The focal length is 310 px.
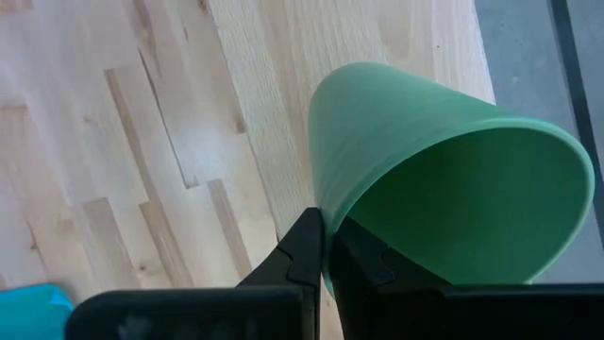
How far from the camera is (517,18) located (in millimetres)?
1207

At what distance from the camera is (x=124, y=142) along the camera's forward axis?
35.1 centimetres

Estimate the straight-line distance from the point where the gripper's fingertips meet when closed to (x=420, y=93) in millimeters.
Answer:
59

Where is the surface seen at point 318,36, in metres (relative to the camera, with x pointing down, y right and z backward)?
(-0.097, 0.014, -0.225)

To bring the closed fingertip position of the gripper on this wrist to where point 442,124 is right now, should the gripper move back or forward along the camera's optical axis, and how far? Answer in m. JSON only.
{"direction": "back", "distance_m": 0.028}

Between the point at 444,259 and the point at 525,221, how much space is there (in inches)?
1.36

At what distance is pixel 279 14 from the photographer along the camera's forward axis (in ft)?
0.722

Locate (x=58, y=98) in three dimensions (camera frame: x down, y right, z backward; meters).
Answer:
(-0.078, -0.269, -0.338)

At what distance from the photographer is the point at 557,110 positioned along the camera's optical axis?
1260 mm

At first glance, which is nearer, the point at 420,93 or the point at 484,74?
the point at 420,93

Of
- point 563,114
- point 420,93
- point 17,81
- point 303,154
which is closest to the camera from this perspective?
point 420,93

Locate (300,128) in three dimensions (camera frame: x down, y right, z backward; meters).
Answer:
(-0.030, 0.001, -0.228)

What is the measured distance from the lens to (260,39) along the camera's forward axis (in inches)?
8.66

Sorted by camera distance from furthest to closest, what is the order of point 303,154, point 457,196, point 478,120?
point 303,154 > point 457,196 > point 478,120

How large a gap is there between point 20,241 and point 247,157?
27.1 centimetres

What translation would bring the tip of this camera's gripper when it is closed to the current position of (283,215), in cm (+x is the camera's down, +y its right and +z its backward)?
(1.6, -2.3, -12.3)

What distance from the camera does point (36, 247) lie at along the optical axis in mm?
346

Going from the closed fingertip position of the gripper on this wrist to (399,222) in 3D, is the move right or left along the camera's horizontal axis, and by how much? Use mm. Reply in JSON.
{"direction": "right", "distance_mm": 40}

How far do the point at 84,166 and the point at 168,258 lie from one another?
0.464 ft

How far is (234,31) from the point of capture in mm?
218

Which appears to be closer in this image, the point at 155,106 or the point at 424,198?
the point at 424,198

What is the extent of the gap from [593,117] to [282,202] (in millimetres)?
1651

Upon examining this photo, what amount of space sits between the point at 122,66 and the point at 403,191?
33.9 cm

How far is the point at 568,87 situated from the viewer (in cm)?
126.0

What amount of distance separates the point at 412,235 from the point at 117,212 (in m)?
0.337

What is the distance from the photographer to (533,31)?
48.06 inches

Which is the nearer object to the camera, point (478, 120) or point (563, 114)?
point (478, 120)
